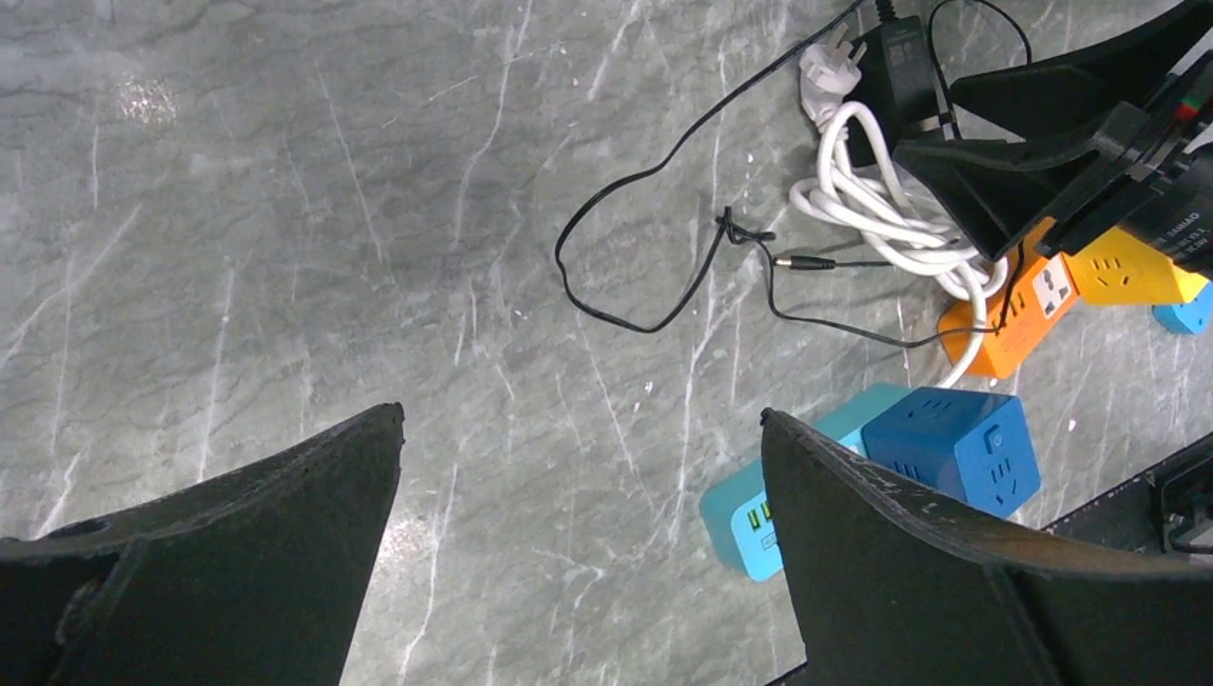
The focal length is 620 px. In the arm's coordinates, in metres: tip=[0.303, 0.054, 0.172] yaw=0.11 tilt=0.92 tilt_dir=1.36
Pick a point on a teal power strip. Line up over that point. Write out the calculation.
Teal power strip: at (734, 510)
Spot straight below the gripper: (463, 372)
Gap right in the picture ≈ 0.142 m
Gap up in the picture ≈ -0.076 m
Picture right, in the arm's axes = (cos(yaw), sin(yaw)) = (cos(0.11), sin(0.11)) = (0.994, 0.110)
Picture up, in the arm's axes = (-sin(yaw), cos(yaw)) = (-0.110, 0.994)
Move = gap right × picture right + gap up × picture up = 0.142 × (0.994, 0.110) + (-0.076) × (-0.110, 0.994) = (0.150, -0.060) m
Goal = tip + move = (0.303, 0.054) + (0.150, -0.060) = (0.453, -0.006) m
Distance to move = √(0.150² + (-0.060)²) = 0.162 m
Lined up before moving (within 0.02 m)? 0.162 ≥ 0.02, so no
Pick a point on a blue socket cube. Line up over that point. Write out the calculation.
Blue socket cube: at (949, 436)
Spot straight below the gripper: (463, 372)
Gap right in the picture ≈ 0.234 m
Gap up in the picture ≈ -0.032 m
Picture right, in the arm's axes = (cos(yaw), sin(yaw)) = (cos(0.11), sin(0.11)) = (0.994, 0.110)
Picture up, in the arm's axes = (-sin(yaw), cos(yaw)) = (-0.110, 0.994)
Move = gap right × picture right + gap up × picture up = 0.234 × (0.994, 0.110) + (-0.032) × (-0.110, 0.994) = (0.236, -0.006) m
Goal = tip + move = (0.303, 0.054) + (0.236, -0.006) = (0.539, 0.048) m
Distance to move = √(0.236² + (-0.006)²) = 0.236 m
Lined up before moving (within 0.02 m)? 0.236 ≥ 0.02, so no
